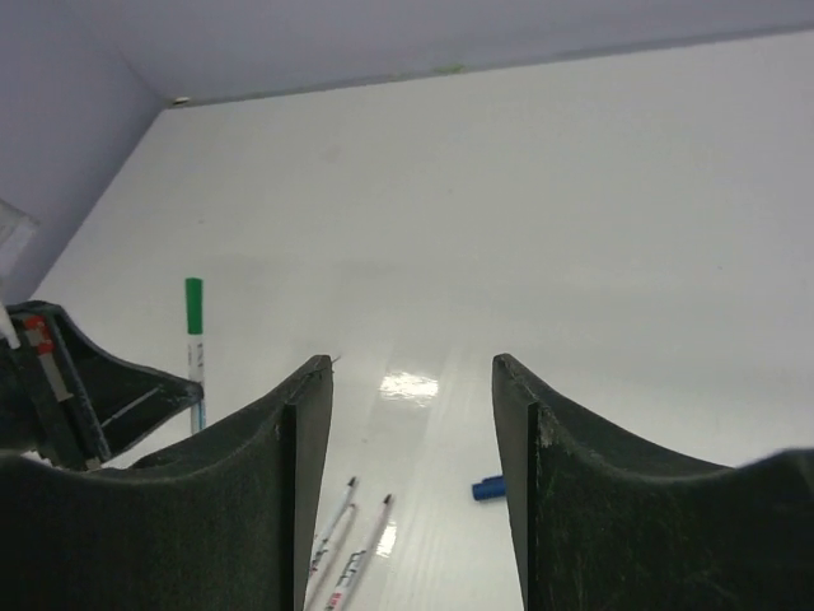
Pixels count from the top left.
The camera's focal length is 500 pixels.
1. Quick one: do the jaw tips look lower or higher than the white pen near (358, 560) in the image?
Higher.
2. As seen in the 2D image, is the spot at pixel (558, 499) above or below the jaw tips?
Below.
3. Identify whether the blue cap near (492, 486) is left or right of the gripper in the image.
right
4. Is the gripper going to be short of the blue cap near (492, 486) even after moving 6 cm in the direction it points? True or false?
False.
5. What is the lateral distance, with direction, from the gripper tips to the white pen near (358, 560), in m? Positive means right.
-0.037
